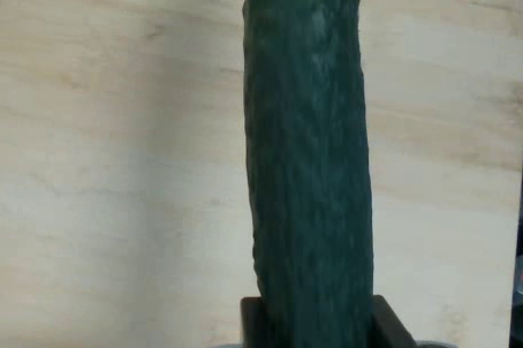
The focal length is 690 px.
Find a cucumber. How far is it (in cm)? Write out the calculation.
Location: (312, 235)
Opposite edges: (251, 212), (371, 206)
Span in pixels = sqrt((371 - 251)^2 + (212 - 206)^2) = 120 px
Real span: about 3.0 cm
Distance from the camera = focal length * real span / span in pixels = 690 * 3.0 / 120 = 17.2 cm
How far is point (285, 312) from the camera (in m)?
0.169
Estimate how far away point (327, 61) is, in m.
0.168
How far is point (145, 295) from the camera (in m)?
0.302
